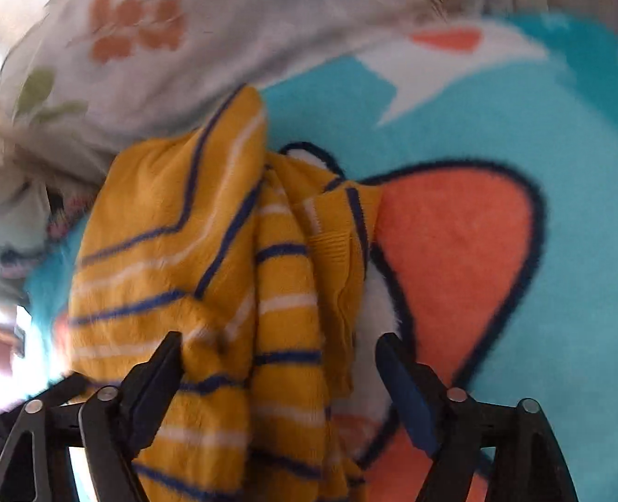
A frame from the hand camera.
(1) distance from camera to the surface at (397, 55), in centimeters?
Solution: 16.7 centimeters
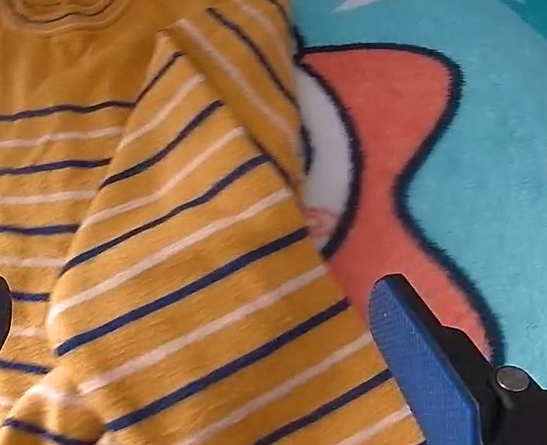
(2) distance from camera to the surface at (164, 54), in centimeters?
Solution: 26.5 centimeters
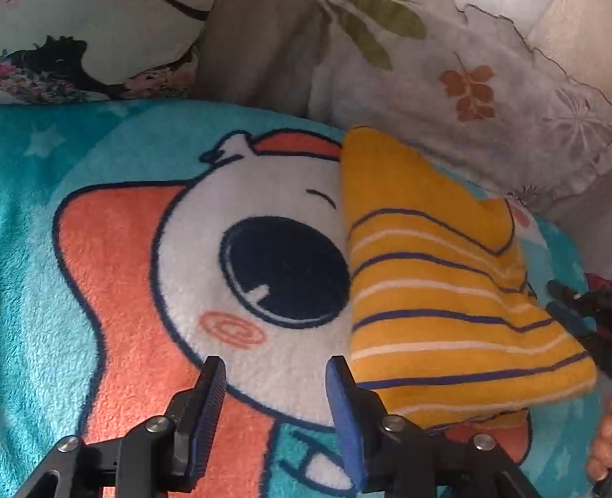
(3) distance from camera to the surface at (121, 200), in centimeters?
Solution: 22.8 centimeters
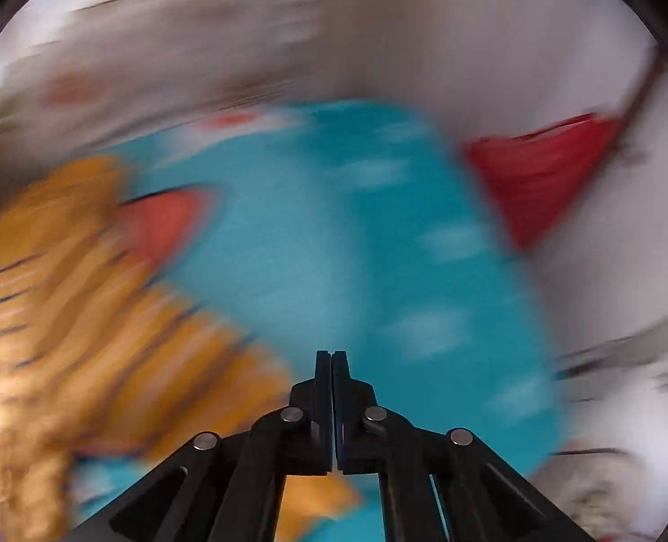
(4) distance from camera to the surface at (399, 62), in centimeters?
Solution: 30.9 centimeters
